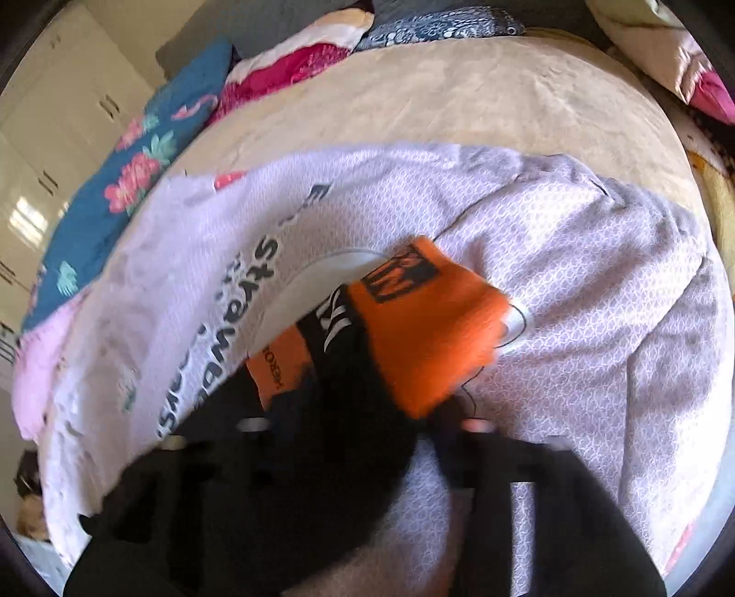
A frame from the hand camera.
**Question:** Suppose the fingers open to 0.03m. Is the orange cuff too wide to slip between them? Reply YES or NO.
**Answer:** YES

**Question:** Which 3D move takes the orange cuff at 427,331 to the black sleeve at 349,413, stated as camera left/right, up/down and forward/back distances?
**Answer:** 0.029m left; 0.034m down; 0.003m forward

